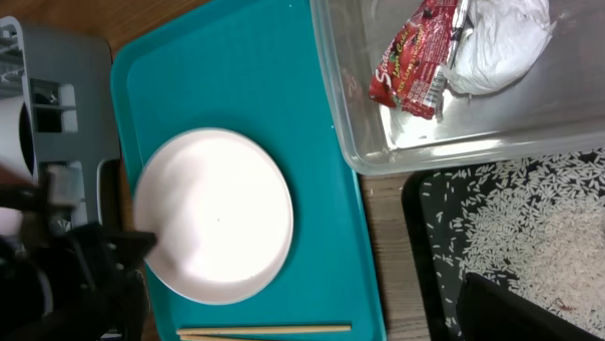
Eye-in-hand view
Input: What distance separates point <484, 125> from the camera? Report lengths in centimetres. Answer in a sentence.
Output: The picture puts point <484, 125> at a depth of 27.1cm.
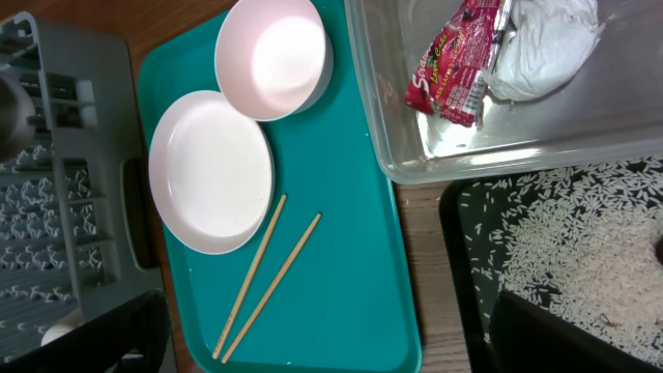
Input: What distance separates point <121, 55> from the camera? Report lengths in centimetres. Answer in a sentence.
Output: The picture puts point <121, 55> at a depth of 43.2cm.
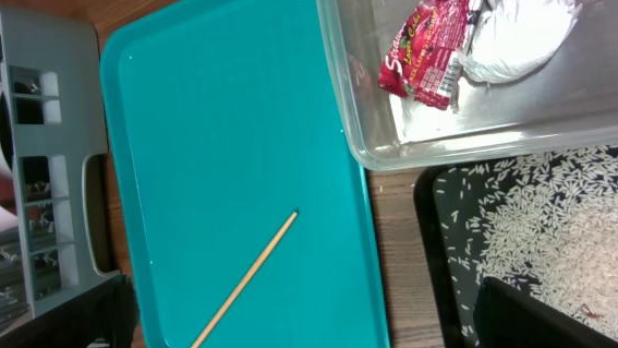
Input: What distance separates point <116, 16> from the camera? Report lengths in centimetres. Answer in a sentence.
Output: The picture puts point <116, 16> at a depth of 42.5cm.
